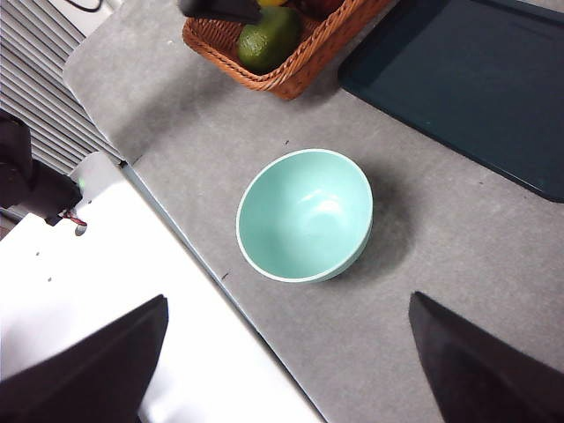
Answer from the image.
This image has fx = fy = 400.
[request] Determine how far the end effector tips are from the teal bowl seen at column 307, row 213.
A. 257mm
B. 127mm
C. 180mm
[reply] A
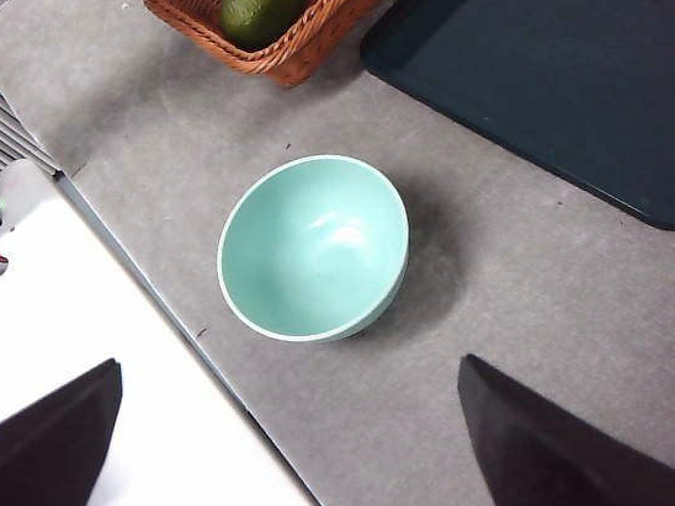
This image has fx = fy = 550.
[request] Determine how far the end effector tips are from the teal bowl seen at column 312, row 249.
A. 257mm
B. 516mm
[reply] A
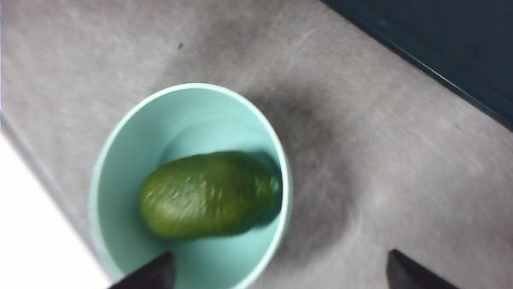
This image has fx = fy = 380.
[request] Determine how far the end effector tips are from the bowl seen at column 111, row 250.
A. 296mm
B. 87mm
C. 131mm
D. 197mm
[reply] C
